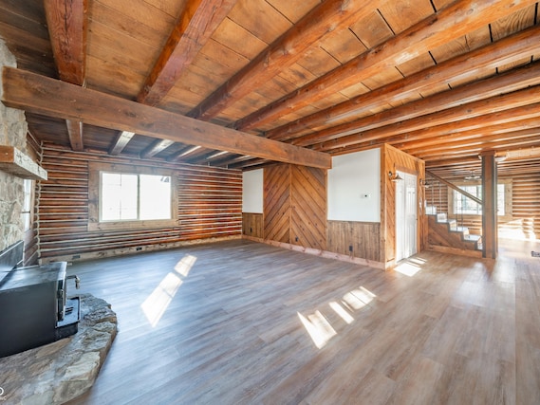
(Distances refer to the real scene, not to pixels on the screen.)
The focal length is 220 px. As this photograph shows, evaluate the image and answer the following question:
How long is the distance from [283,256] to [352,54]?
460cm

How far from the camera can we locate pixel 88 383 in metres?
1.72

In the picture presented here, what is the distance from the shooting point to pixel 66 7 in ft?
4.63

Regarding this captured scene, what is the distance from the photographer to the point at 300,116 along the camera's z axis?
3439mm

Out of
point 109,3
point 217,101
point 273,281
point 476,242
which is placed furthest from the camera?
point 476,242

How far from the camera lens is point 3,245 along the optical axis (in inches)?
86.1

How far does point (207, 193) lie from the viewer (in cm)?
777

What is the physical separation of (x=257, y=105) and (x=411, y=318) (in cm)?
329

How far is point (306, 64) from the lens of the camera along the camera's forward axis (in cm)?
213

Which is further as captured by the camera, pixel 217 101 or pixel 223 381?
pixel 217 101

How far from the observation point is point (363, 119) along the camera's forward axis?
344cm

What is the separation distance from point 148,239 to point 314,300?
537 centimetres

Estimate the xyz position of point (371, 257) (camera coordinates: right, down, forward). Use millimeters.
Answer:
(2252, 1208, 4791)

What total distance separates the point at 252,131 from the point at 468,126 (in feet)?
11.6

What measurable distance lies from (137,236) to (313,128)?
557cm

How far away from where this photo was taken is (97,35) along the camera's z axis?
184 centimetres

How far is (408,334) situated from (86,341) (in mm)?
3115

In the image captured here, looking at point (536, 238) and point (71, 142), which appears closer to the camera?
point (71, 142)

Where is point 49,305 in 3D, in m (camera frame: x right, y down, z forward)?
(-1.95, 0.92, 2.11)

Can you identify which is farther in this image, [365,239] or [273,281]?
[365,239]

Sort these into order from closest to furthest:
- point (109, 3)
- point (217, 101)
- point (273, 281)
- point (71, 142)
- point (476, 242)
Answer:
point (109, 3)
point (217, 101)
point (273, 281)
point (71, 142)
point (476, 242)

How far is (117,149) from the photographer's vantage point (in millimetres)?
5135

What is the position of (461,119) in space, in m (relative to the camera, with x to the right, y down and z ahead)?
(2.89, -1.25, 3.20)
